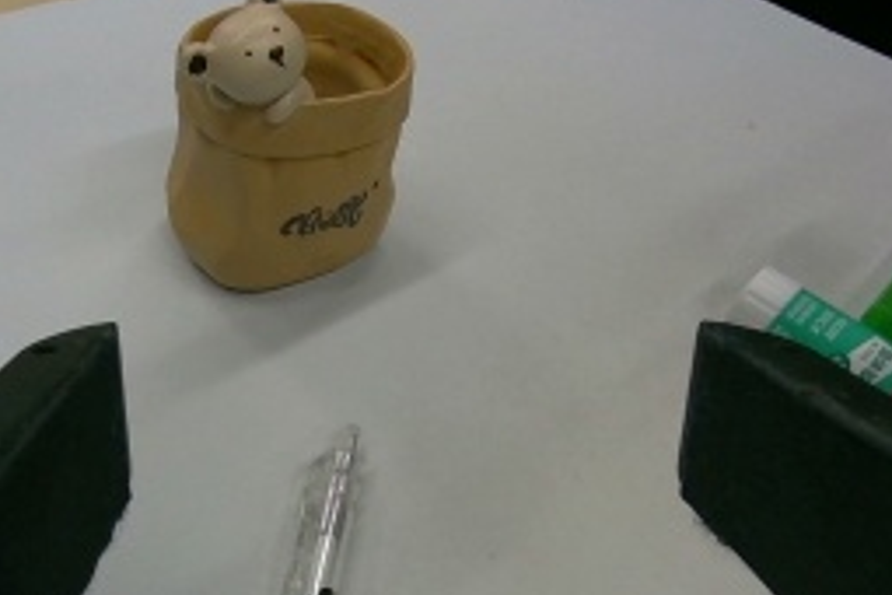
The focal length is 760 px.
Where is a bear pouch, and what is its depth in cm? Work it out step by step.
Pixel: (278, 183)
Edges: (179, 138), (391, 155)
Span in pixels = sqrt((391 - 179)**2 + (155 - 138)**2) = 213 px
Physical span ~ 7.2 cm
Distance = focal length * physical span / span in pixels = 760 * 7.2 / 213 = 25.7 cm
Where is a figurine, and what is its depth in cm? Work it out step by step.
Pixel: (246, 61)
Edges: (222, 22), (295, 107)
Span in pixels = sqrt((295 - 222)**2 + (107 - 22)**2) = 112 px
Physical span ~ 3.1 cm
Distance = focal length * physical span / span in pixels = 760 * 3.1 / 112 = 21.0 cm
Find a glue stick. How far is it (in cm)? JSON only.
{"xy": [781, 309], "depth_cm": 27.2}
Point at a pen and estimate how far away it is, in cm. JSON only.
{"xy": [327, 495], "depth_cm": 21.9}
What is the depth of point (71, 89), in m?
0.353
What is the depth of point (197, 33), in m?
0.250
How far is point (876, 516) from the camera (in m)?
0.069
